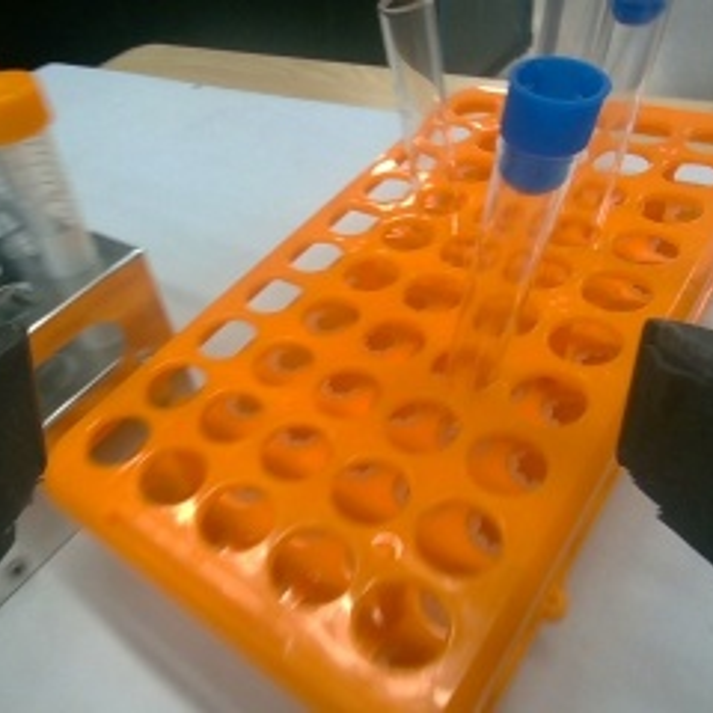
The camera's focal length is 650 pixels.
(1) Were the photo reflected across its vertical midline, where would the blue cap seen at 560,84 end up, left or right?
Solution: left
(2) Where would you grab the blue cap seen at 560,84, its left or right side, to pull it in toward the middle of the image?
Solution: left
